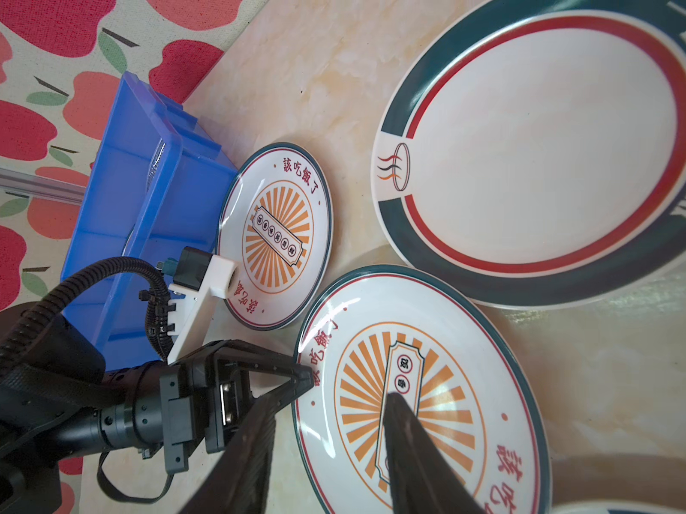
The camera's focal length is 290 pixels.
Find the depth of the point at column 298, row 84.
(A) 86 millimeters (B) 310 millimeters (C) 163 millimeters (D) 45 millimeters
B
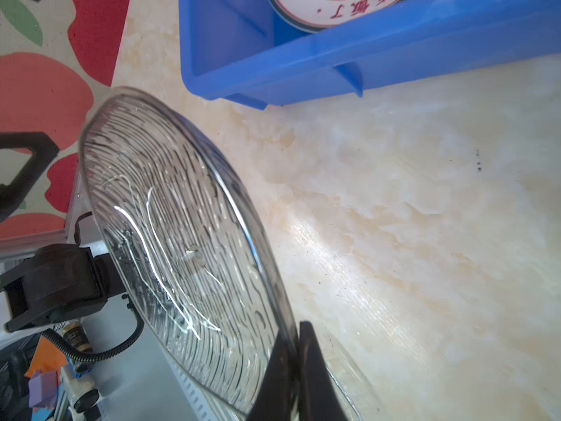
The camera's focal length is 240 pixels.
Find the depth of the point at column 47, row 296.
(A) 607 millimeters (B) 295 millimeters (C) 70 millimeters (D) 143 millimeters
B
